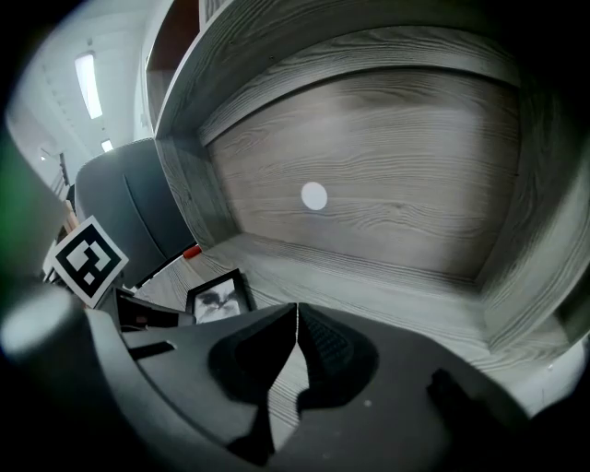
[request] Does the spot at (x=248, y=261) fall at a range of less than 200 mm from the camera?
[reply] No
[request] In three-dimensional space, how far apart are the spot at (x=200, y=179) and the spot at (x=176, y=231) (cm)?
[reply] 24.7 cm
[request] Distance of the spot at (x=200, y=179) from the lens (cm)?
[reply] 32.3 cm
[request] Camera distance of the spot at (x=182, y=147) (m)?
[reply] 0.261 m
